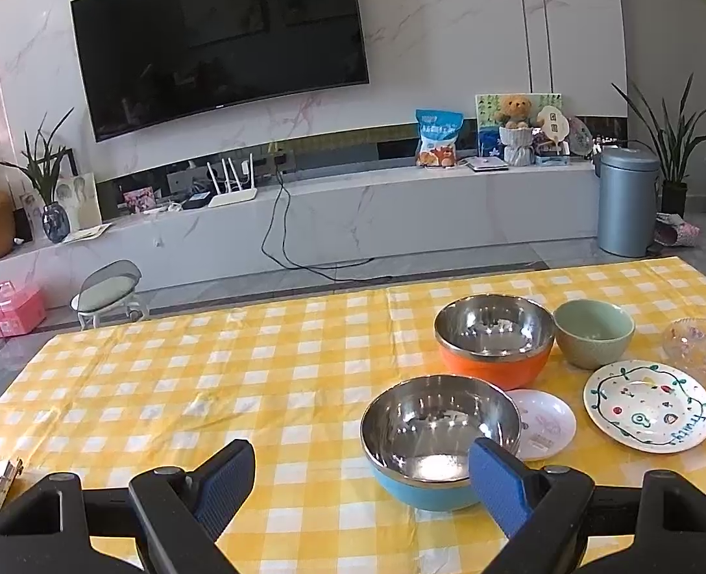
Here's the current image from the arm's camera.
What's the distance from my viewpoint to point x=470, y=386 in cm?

41.0

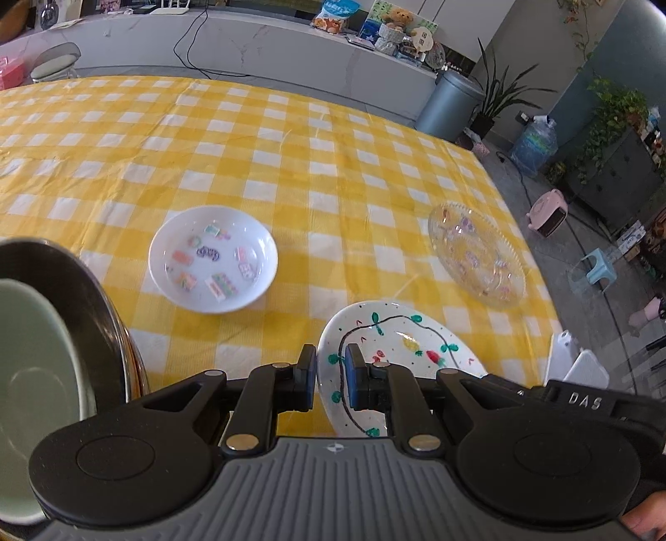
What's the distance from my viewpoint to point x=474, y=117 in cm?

164.3

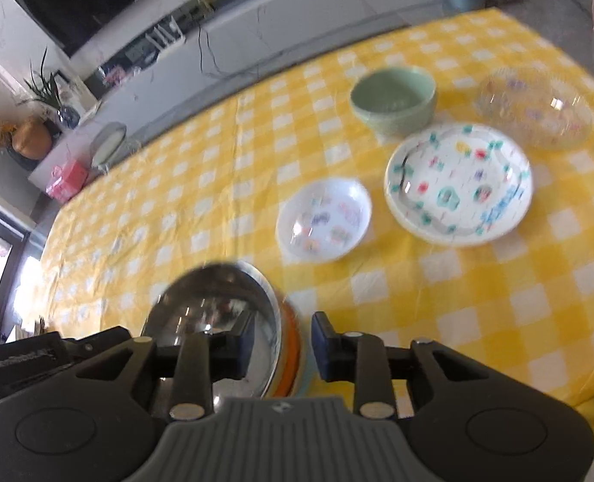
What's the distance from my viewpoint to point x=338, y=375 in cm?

9.2

